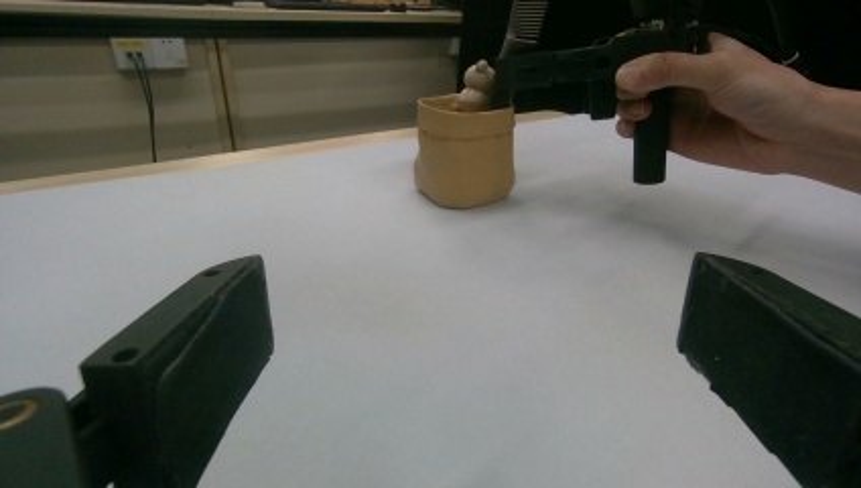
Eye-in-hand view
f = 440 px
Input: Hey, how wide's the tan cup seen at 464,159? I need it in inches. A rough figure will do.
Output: 3 inches
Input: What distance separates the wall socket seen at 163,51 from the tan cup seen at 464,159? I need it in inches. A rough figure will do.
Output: 50 inches
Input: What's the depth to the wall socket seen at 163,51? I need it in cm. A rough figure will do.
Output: 122 centimeters
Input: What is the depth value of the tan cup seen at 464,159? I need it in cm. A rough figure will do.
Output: 33 centimeters
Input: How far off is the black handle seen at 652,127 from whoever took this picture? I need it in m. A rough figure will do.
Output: 0.32 meters
